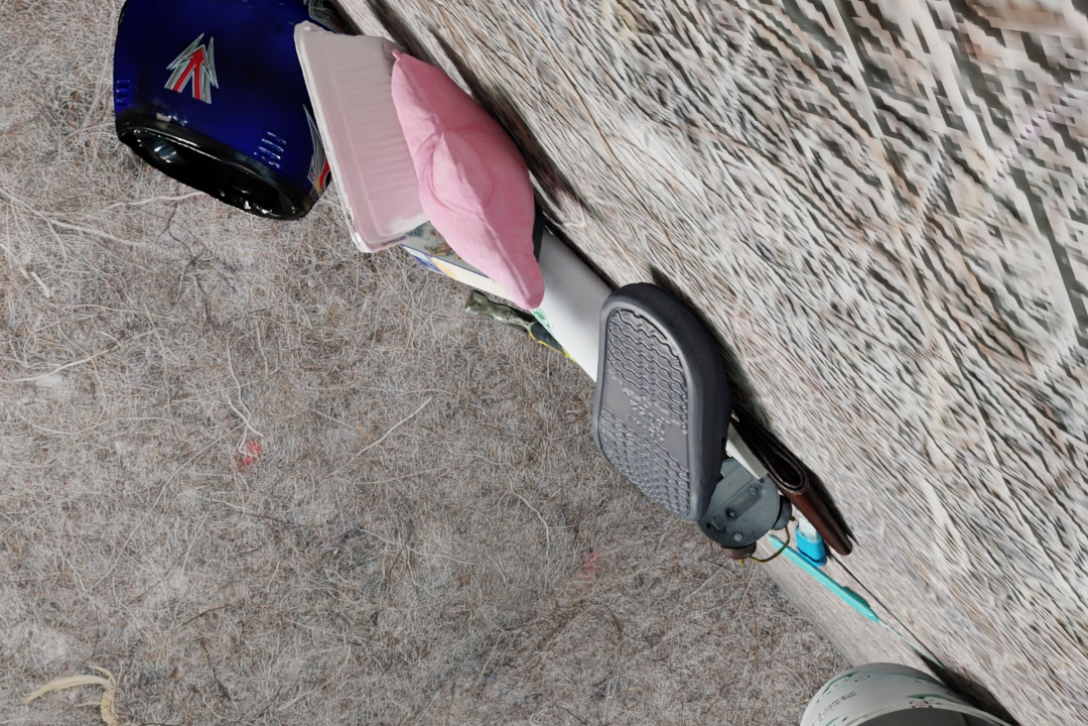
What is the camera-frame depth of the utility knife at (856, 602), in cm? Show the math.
Edge pixels: (769, 541), (936, 659)
True span across the line of sight ≈ 20.0 cm
Span in pixels = √((936 − 769)² + (659 − 541)²) = 204 px
Focal length ≈ 920 px
Depth = focal length × true span / span in pixels = 920 × 20.0 / 204 = 90.2 cm
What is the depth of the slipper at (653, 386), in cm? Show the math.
Edge pixels: (672, 294), (656, 503)
True span across the line of sight ≈ 15.1 cm
Span in pixels = √((672 − 656)² + (503 − 294)²) = 210 px
Depth = focal length × true span / span in pixels = 920 × 15.1 / 210 = 66.2 cm
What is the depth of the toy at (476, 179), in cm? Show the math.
Edge pixels: (396, 52), (538, 306)
True span across the line of sight ≈ 20.2 cm
Span in pixels = √((538 − 396)² + (306 − 52)²) = 291 px
Depth = focal length × true span / span in pixels = 920 × 20.2 / 291 = 63.9 cm
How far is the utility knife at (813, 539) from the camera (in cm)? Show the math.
Edge pixels: (796, 527), (827, 562)
True span across the line of sight ≈ 4.5 cm
Span in pixels = √((827 − 796)² + (562 − 527)²) = 47 px
Depth = focal length × true span / span in pixels = 920 × 4.5 / 47 = 88.1 cm
